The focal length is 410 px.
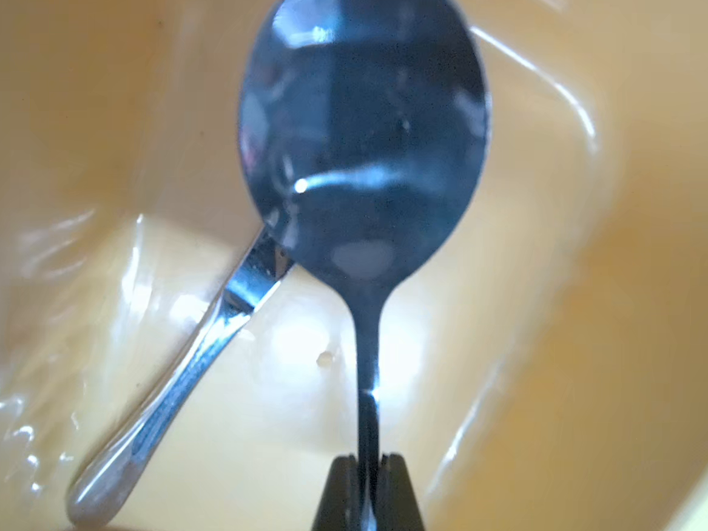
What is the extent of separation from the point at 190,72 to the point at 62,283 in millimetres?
69

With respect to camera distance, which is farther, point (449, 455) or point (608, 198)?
point (449, 455)

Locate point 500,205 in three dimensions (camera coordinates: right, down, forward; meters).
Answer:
(0.048, -0.019, 0.131)

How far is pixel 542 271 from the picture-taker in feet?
0.47

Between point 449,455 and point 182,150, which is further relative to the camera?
point 449,455

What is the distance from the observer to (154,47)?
0.10m

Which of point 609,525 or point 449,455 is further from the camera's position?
point 449,455

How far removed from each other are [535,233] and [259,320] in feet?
0.32

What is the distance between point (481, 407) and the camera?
162 mm

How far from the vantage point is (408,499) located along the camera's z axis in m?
0.08

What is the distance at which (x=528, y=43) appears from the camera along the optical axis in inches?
4.40

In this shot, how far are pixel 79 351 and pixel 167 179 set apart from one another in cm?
6.0

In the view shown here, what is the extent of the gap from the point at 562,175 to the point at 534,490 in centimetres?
9.7

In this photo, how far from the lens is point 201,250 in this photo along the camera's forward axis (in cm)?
12.3

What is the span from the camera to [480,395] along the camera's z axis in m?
0.16

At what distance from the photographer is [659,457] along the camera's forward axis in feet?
0.34

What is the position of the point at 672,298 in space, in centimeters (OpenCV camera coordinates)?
(9.0, 0.8, 11.2)

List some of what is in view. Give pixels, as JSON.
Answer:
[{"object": "spoon", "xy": [363, 118]}]
